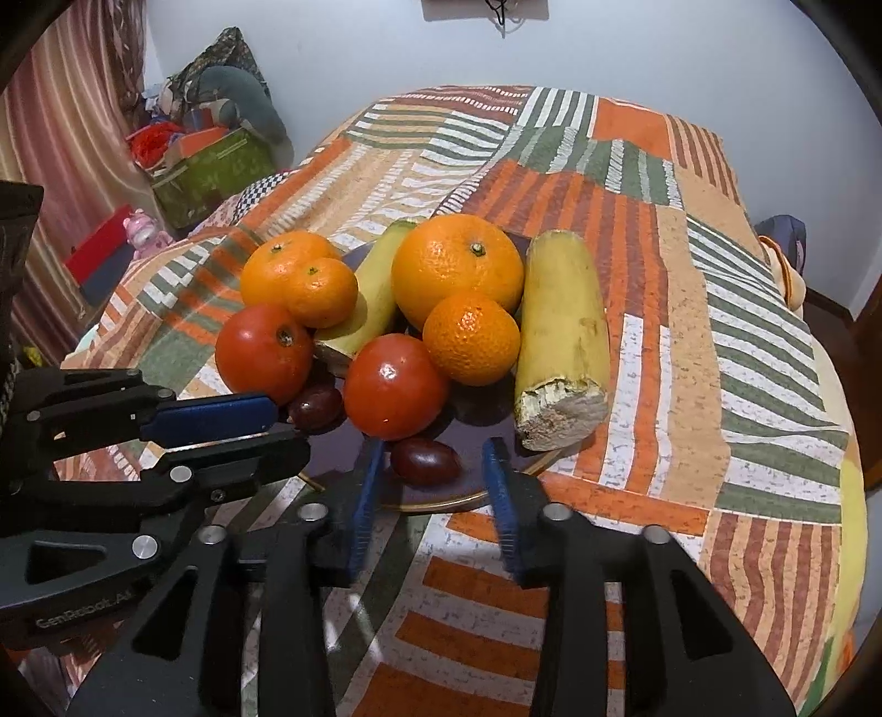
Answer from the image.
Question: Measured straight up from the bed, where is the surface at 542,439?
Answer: It's 0.8 inches up.

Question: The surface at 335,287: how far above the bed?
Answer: It's 1.8 inches up.

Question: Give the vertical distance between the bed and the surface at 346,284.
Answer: It's 1.7 inches up.

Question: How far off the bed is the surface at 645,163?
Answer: Its height is 0.7 inches.

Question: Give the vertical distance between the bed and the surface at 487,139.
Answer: Its height is 0.8 inches.

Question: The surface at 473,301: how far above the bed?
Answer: Its height is 1.8 inches.

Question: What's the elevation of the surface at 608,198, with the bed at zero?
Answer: It's 0.0 inches up.

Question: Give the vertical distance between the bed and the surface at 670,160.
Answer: Its height is 0.9 inches.

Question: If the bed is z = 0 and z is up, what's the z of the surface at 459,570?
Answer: It's 0.0 inches up.

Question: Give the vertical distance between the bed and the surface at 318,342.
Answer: Its height is 0.9 inches.

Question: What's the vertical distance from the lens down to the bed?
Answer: It's 5.2 inches up.

